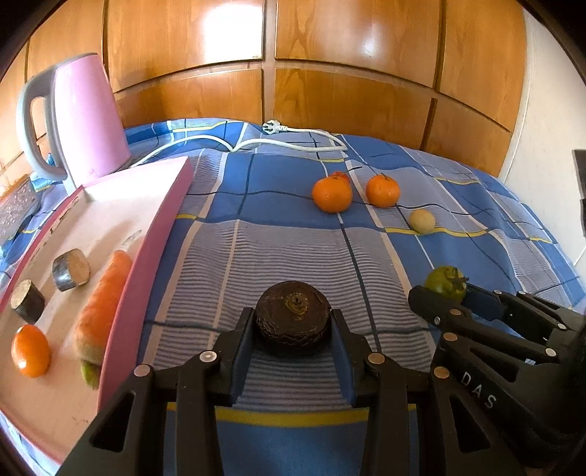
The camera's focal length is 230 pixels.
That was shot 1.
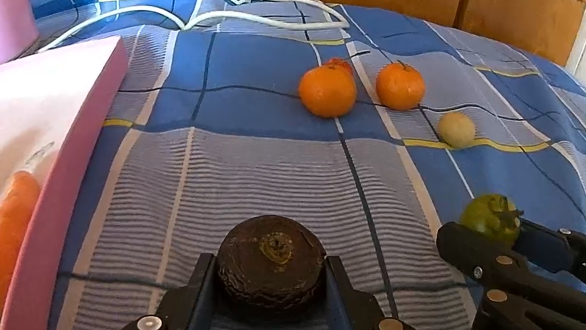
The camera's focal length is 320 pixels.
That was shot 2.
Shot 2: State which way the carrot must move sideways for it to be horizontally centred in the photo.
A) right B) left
A
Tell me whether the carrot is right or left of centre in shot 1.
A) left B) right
A
